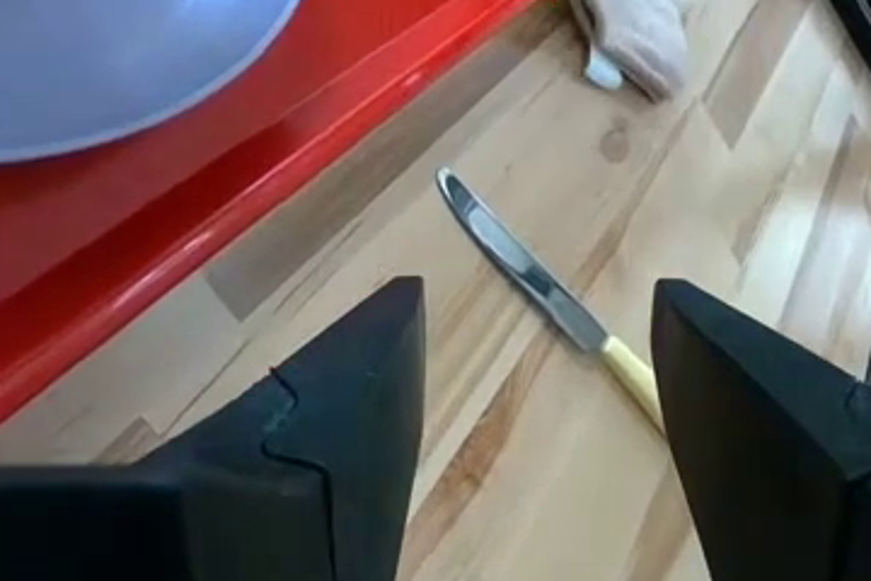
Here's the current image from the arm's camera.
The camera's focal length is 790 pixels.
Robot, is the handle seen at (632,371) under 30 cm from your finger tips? yes
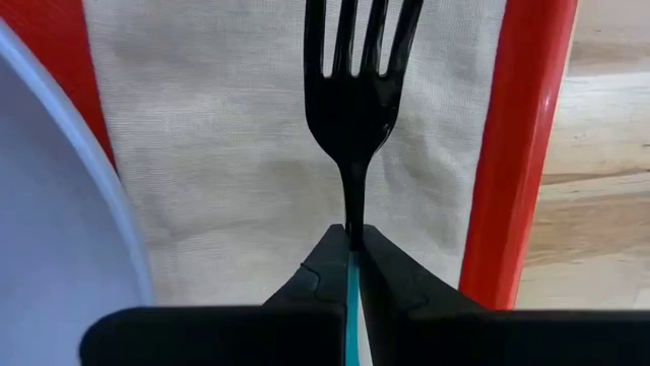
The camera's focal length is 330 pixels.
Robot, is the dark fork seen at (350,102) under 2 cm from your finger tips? no
